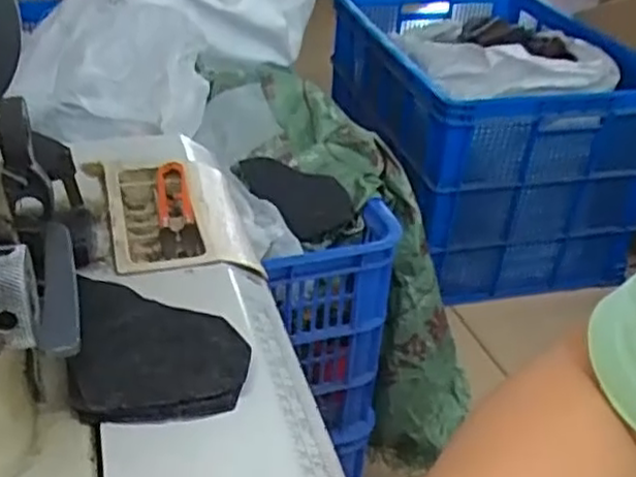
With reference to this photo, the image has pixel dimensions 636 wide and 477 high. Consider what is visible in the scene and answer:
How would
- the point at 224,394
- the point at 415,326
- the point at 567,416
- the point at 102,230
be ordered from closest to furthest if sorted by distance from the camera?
the point at 567,416 < the point at 224,394 < the point at 102,230 < the point at 415,326

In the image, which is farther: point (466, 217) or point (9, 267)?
point (466, 217)

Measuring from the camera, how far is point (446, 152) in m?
1.373

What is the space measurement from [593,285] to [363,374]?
0.929 metres

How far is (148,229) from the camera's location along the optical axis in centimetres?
54.7

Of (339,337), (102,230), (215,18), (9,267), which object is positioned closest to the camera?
(9,267)

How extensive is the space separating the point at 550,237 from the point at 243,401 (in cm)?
126.3

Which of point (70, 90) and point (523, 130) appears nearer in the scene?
point (70, 90)

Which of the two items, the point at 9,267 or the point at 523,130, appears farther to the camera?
the point at 523,130

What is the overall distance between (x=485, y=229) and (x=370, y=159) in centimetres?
67.2

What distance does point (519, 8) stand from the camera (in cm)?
185.6

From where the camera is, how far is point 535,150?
4.645ft

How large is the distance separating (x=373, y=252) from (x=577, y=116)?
83.8 cm

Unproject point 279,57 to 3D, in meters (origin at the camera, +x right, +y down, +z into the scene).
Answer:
(-0.068, -0.318, 1.268)

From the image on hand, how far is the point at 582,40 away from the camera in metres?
1.592

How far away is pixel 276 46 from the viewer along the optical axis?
1252 mm

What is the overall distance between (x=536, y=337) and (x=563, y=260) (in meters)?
0.174

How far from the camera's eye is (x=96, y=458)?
1.164 feet

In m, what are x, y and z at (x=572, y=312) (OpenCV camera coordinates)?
(0.551, 0.160, 1.587)

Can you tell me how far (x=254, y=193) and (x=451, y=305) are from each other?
0.806 metres

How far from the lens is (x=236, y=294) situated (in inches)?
18.45

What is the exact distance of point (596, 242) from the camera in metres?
1.565

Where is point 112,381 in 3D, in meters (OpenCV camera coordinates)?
(-0.109, 0.075, 0.377)
